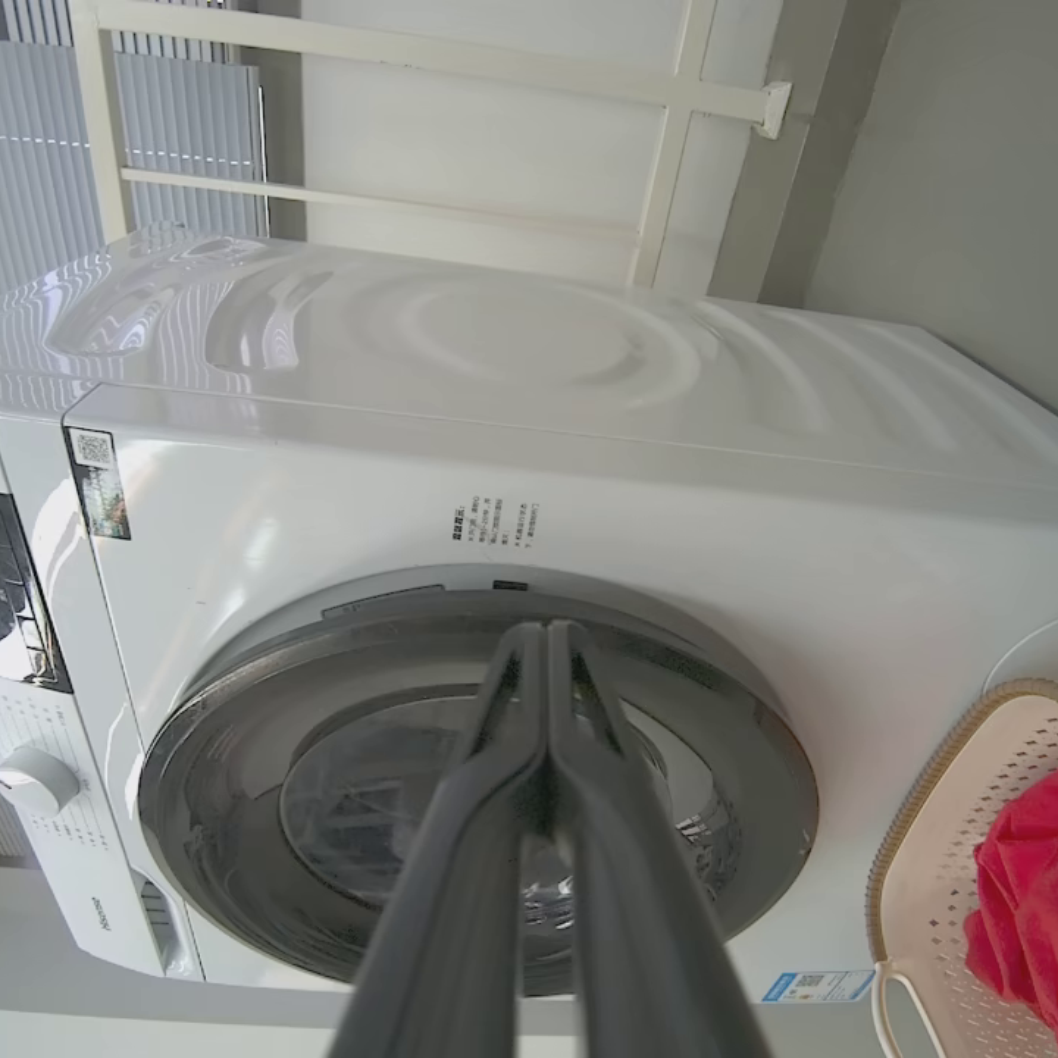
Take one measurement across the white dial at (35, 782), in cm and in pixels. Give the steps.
Physical size ≈ 5.3 cm
Opposite edges: (8, 755), (60, 807)
Size in pixels = sqrt((60 - 8)^2 + (807 - 755)^2) = 74 px
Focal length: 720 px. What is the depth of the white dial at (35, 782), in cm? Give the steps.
Distance from the camera = focal length * physical size / size in pixels = 720 * 5.3 / 74 = 51.6 cm
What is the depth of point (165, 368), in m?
0.467
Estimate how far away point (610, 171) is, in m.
1.107
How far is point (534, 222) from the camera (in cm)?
112.3
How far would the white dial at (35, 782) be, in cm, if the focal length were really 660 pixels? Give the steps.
Distance from the camera = focal length * physical size / size in pixels = 660 * 5.3 / 74 = 47.3 cm
